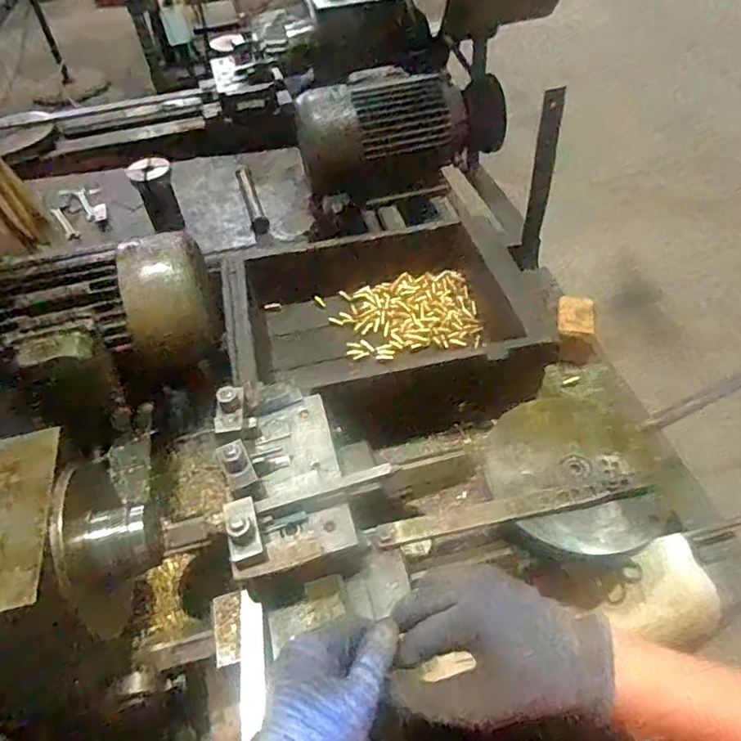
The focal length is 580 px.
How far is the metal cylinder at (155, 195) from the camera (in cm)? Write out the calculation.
Edge pixels: (145, 158), (164, 232)
True span ≈ 12.8 cm
Span in the image = √((164 - 145)² + (232 - 158)²) = 76 px
Distance from the camera = focal length × true span / span in the image = 580 × 12.8 / 76 = 97.7 cm
